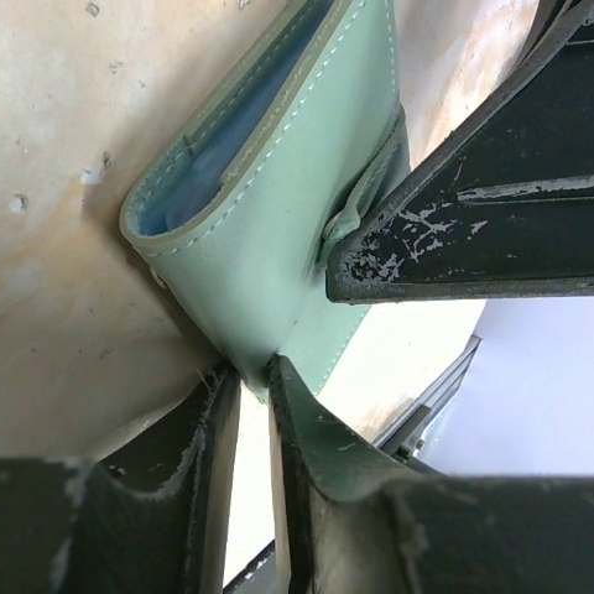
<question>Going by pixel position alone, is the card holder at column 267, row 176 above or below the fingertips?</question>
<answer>above</answer>
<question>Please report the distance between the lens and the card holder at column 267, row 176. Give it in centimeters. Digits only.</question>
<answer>10.4</answer>
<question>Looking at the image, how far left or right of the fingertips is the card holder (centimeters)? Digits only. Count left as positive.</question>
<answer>-0.4</answer>
